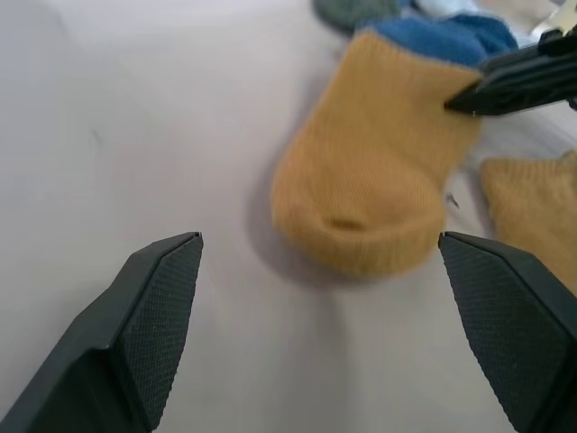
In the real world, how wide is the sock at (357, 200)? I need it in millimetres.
Roughly 76 millimetres.
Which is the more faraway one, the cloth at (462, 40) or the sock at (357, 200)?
The cloth.
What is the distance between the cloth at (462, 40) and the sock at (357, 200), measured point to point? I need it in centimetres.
Roughly 15.9 centimetres.
